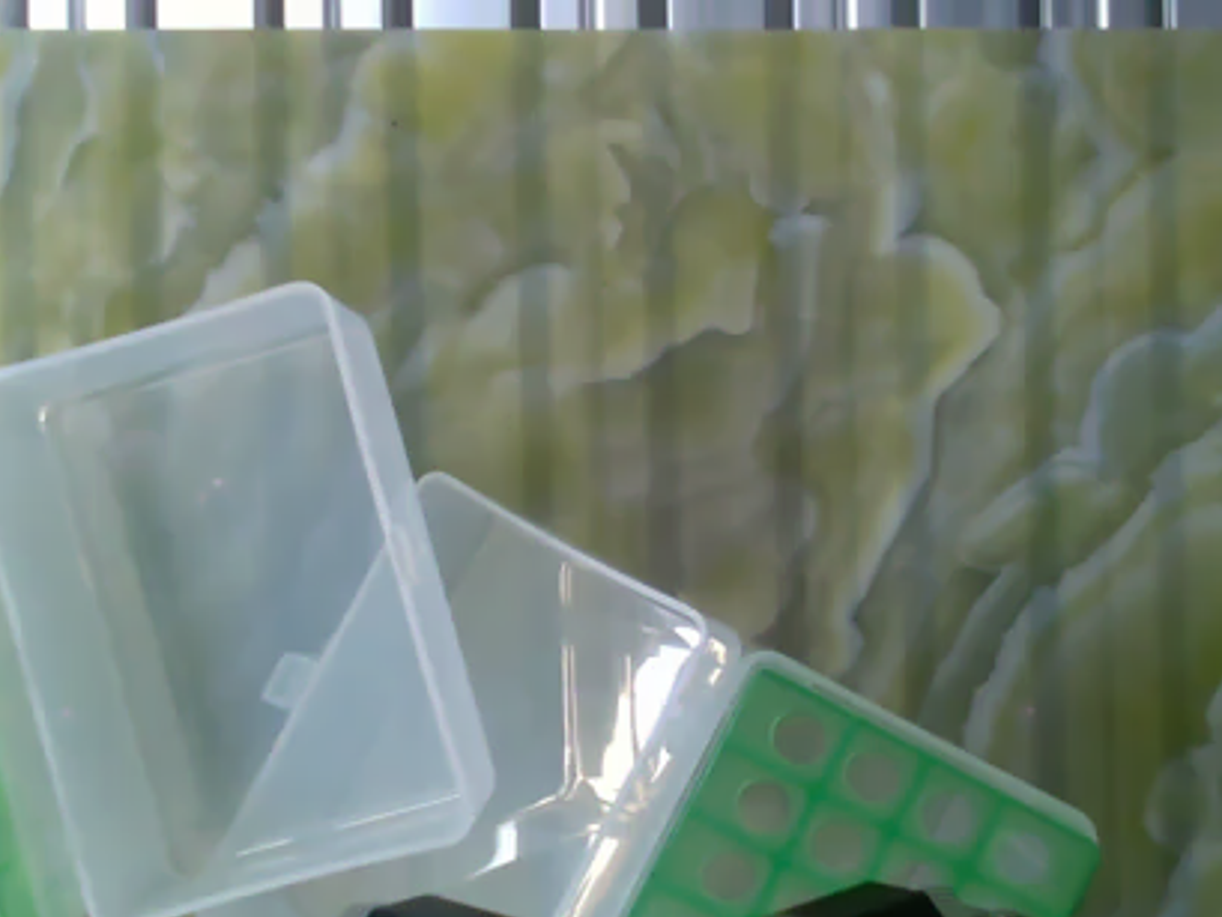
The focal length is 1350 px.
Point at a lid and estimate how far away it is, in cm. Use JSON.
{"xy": [225, 598], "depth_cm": 42.2}
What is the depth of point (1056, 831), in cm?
29.0
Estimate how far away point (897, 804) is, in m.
0.292
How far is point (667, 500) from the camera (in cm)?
42.5
